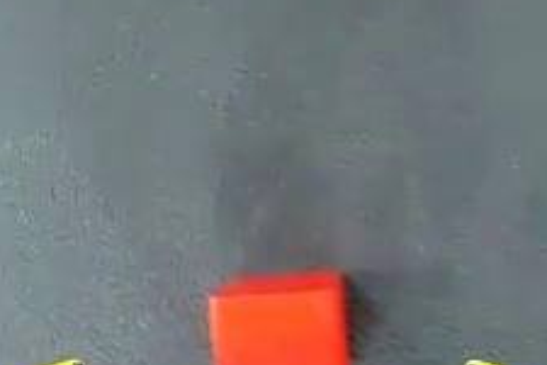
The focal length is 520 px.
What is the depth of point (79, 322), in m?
0.144
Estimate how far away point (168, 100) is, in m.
0.142
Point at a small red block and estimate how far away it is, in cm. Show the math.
Location: (280, 327)
Edge pixels: (213, 348), (346, 343)
Apparent size = √((346 - 213)² + (348 - 343)²) = 133 px
True size ≈ 2.9 cm
Depth = focal length · true size / apparent size = 520 · 2.9 / 133 = 11.3 cm
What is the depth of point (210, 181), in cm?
14.0
